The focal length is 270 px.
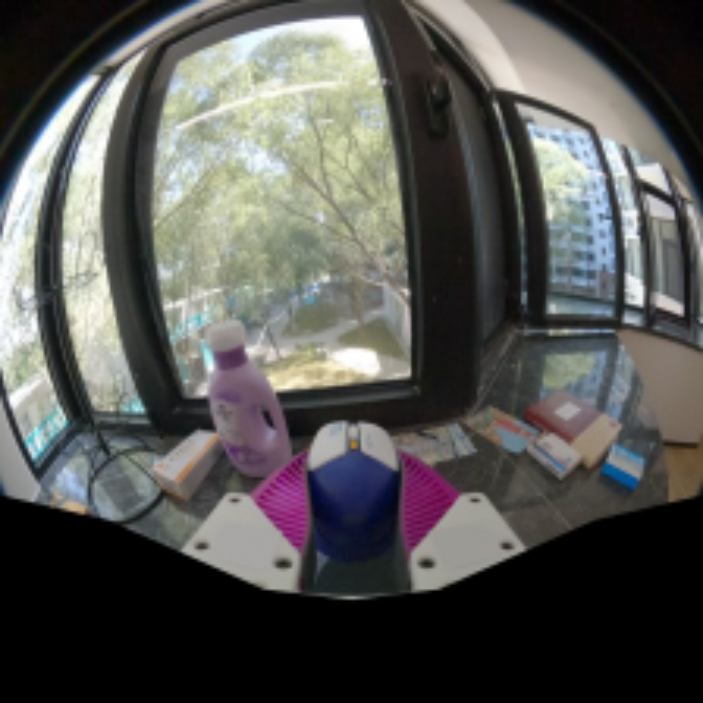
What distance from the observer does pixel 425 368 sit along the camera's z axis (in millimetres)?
494

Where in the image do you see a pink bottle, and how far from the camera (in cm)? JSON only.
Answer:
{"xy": [246, 409], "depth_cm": 38.9}

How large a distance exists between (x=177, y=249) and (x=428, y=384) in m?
0.584

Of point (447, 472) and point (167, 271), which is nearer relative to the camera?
point (447, 472)

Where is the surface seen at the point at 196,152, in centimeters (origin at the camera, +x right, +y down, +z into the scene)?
(-33.3, -42.4, 38.9)

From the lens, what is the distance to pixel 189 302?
499 mm

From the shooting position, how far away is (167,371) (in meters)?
0.515

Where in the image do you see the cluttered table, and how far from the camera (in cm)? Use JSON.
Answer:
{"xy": [472, 440], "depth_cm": 46.8}

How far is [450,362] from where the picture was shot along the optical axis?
0.497 meters

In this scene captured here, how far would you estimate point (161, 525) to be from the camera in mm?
293

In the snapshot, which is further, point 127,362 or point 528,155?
point 528,155

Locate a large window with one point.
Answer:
(299,189)

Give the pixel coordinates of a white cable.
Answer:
(127, 481)

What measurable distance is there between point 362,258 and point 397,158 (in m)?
0.208

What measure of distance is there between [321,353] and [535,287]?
957 mm

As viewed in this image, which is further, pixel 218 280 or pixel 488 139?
pixel 488 139

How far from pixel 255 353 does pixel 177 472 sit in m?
0.289

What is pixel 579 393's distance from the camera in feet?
1.714

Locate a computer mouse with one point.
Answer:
(353, 494)

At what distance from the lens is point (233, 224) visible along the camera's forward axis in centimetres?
45.5

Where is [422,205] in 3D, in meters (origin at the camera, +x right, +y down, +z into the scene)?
(0.109, -0.225, 0.374)

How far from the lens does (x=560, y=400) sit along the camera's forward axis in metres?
0.471
